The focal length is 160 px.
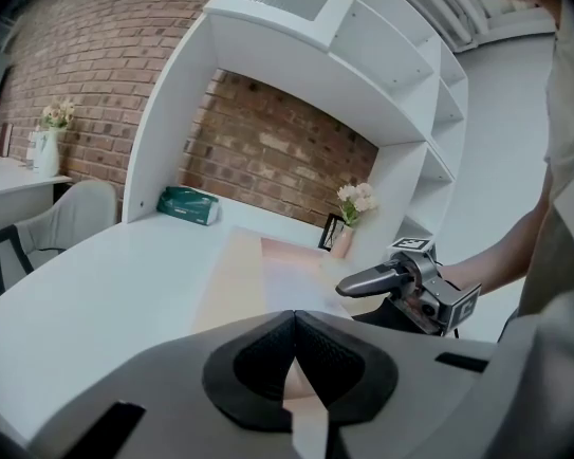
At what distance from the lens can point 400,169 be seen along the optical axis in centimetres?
46.8

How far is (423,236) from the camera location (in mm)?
558

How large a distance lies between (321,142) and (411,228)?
0.558 meters

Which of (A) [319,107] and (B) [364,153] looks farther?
(B) [364,153]

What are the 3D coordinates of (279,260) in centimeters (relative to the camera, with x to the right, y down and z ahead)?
(-1.8, 7.5, 37.8)

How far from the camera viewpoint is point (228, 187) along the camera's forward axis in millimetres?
581

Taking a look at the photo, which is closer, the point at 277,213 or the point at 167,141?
the point at 167,141

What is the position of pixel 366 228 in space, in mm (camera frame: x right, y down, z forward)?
(298, -3, 560)

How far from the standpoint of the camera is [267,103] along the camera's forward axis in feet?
1.686

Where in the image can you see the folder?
(299, 386)

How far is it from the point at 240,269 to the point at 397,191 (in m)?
0.541

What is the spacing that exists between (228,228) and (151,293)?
1.108ft

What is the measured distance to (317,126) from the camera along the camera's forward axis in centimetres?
58.2

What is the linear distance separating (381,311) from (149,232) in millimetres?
446

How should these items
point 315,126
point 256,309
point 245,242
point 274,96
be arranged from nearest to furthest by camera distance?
point 256,309 → point 245,242 → point 274,96 → point 315,126

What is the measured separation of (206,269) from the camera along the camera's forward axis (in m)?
0.254

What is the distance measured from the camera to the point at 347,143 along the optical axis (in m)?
0.630

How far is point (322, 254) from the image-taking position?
39.6 centimetres
